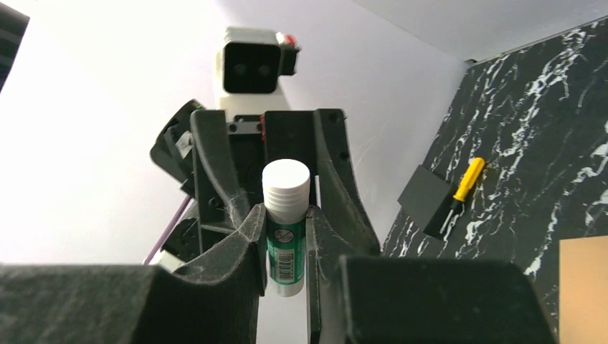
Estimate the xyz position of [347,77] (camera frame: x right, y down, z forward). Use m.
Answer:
(0.104, -0.237, 0.754)

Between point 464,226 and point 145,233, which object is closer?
point 464,226

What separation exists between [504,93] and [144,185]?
0.788 m

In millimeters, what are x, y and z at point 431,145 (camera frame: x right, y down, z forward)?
(303, -70, 737)

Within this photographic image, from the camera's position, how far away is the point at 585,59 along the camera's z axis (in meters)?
0.433

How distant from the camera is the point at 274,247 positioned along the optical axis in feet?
0.463

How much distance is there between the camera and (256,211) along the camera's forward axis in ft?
0.428

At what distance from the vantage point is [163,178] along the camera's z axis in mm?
739

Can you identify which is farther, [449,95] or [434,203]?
[449,95]

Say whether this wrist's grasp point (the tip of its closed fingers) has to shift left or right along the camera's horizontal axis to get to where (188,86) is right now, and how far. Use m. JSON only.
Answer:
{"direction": "left", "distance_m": 0.264}

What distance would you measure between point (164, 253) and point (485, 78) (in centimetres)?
67.8

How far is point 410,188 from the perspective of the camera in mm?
693

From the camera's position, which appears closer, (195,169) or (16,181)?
(195,169)

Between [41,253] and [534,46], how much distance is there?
1.127m

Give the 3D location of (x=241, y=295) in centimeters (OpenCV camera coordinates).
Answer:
(-1.4, 2.7, 6.9)

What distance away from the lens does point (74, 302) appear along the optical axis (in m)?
0.030

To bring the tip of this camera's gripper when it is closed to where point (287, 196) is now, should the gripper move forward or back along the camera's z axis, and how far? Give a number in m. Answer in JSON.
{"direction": "back", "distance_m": 0.024}

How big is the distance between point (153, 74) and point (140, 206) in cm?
31.0

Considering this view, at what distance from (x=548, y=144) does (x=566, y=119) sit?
39 millimetres

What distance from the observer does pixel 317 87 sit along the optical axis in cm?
75.0

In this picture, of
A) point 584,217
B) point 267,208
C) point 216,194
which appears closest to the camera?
point 267,208

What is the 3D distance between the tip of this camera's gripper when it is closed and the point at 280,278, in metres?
0.034

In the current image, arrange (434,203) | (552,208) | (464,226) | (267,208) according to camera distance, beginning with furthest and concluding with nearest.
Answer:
(434,203) > (464,226) > (552,208) > (267,208)

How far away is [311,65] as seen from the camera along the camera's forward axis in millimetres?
743

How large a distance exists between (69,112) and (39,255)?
34.7cm

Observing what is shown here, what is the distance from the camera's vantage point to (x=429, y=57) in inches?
30.33

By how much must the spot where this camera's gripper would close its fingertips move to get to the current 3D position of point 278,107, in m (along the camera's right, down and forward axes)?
(-0.013, -0.071, 0.096)
